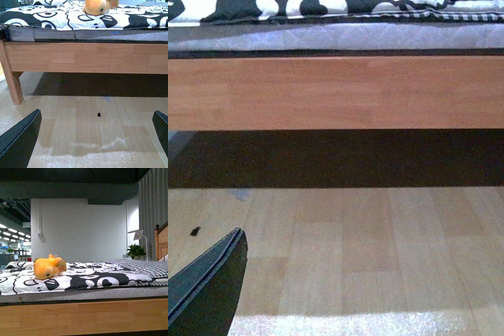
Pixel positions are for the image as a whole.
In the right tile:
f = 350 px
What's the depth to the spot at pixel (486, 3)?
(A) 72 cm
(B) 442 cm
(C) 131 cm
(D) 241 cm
(A) 72 cm
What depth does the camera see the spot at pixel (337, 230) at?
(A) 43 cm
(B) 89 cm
(B) 89 cm
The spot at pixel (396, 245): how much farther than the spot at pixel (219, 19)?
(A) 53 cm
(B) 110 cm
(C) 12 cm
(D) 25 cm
(C) 12 cm
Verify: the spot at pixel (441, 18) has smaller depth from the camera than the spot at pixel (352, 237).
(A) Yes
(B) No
(A) Yes
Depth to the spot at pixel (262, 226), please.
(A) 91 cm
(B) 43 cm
(A) 91 cm
